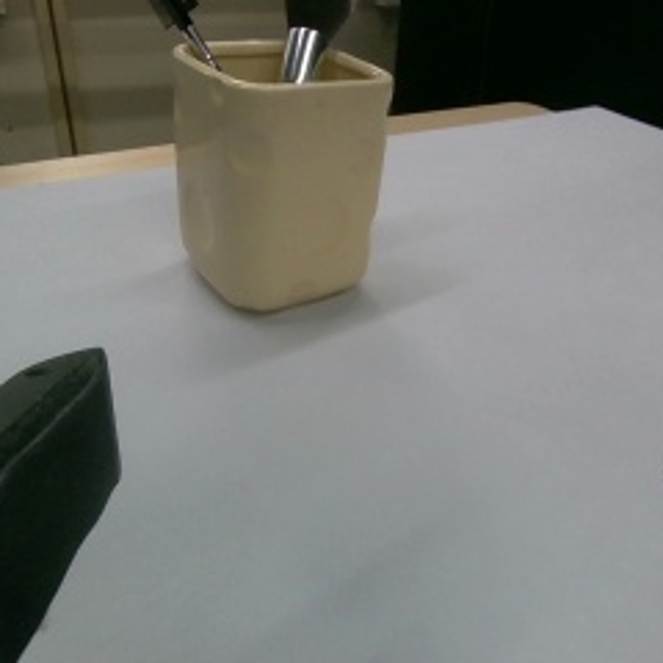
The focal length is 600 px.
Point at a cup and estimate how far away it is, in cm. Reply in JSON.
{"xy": [280, 142], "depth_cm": 23.9}
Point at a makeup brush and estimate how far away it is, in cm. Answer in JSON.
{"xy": [308, 34], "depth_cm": 28.3}
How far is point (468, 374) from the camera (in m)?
0.273
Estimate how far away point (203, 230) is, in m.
0.283
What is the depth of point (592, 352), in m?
0.296
